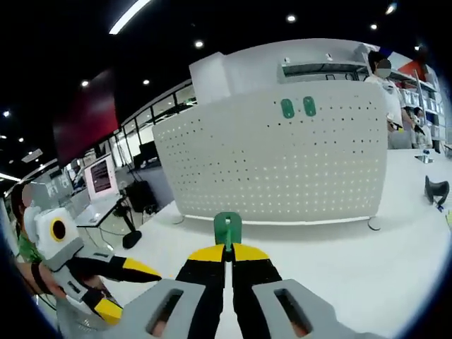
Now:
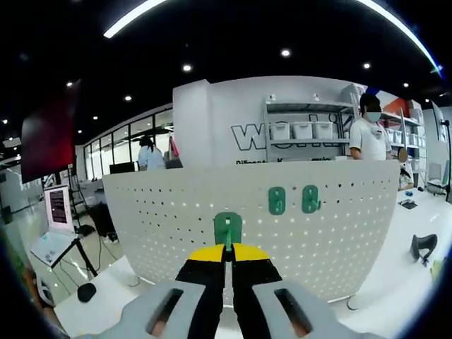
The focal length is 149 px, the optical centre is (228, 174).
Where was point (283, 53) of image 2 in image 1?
[289, 18]
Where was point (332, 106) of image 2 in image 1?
[347, 66]
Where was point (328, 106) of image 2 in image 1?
[343, 65]
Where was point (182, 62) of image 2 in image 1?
[193, 40]
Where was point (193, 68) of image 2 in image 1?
[205, 44]
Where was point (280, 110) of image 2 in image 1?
[296, 72]
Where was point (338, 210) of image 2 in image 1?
[333, 114]
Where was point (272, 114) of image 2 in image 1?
[290, 77]
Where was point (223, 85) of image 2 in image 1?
[238, 54]
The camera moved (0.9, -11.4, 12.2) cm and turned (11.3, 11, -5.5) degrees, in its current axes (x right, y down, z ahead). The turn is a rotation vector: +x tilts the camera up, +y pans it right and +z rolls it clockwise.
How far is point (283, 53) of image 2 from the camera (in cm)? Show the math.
Same point in image 1: (289, 18)
Lens distortion: too large to triangulate
Depth ≈ 154.8 cm
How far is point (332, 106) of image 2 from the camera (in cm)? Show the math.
Same point in image 1: (347, 66)
Lens distortion: too large to triangulate
Depth ≈ 176.2 cm
